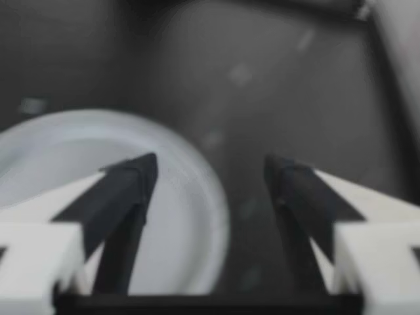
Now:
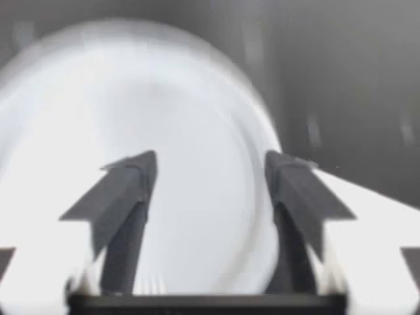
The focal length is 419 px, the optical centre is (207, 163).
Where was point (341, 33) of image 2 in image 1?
[284, 142]
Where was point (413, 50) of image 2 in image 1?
[335, 162]
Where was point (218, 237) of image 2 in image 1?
[177, 281]
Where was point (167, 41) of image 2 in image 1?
[152, 126]
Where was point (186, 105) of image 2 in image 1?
[161, 175]
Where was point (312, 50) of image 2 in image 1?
[262, 150]
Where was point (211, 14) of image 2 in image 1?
[188, 113]
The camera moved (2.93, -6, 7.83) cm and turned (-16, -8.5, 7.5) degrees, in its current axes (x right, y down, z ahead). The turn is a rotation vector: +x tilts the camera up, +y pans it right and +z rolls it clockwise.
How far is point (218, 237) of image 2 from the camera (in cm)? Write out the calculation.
Same point in image 1: (177, 281)
Lens distortion: small
Corrected for the turn = (177, 281) rotated by (16, 8.5, -7.5) degrees = (247, 160)
Parallax in y = 160 - 237 = -77 px
Pixels from centre = 160 - 163 = -3 px
Depth = (focal length * move down - pixels from centre * move ahead) / parallax = (419 * (-6) - (-3) * 7.83) / (-77) = (-2514 - (-23.49)) / (-77) = -2490.51 / (-77) = 32.3 cm
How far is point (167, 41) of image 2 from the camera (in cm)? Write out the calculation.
Same point in image 1: (152, 126)
Lens distortion: small
Corrected for the turn = (152, 126) rotated by (16, 8.5, -7.5) degrees = (201, 7)
Parallax in x = 201 - 167 = 34 px
Pixels from centre = 201 - 207 = -6 px
Depth = (focal length * move right - pixels from centre * move ahead) / parallax = (419 * 2.93 - (-6) * 7.83) / 34 = (1227.67 - (-46.98)) / 34 = 1274.65 / 34 = 37.5 cm
